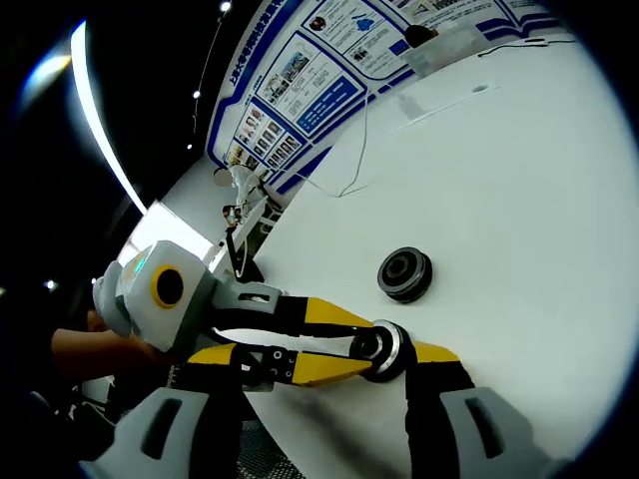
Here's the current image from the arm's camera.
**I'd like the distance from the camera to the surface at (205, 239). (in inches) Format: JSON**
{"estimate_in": 143.9}

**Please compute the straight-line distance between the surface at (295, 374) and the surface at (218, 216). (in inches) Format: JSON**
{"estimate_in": 169.8}

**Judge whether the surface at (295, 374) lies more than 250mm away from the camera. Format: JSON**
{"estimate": false}

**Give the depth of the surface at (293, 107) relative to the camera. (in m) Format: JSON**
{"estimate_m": 2.254}

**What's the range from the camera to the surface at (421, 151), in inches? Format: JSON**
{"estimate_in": 10.9}

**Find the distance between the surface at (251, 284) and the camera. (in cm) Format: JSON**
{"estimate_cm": 15.7}

